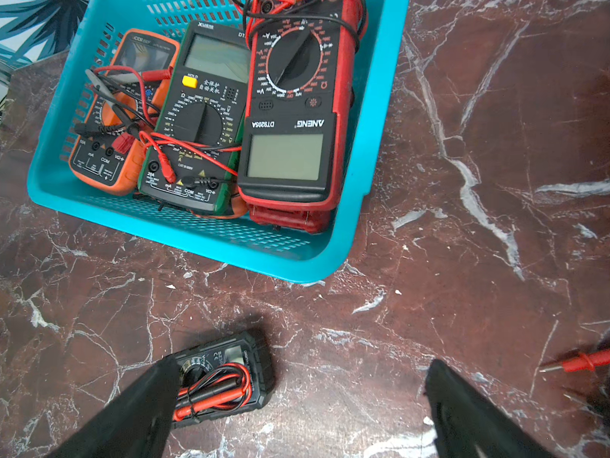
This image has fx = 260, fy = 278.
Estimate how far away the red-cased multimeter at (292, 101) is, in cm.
21.7
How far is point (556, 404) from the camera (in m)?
0.196
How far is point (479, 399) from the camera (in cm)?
7.2
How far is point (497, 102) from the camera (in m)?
0.246
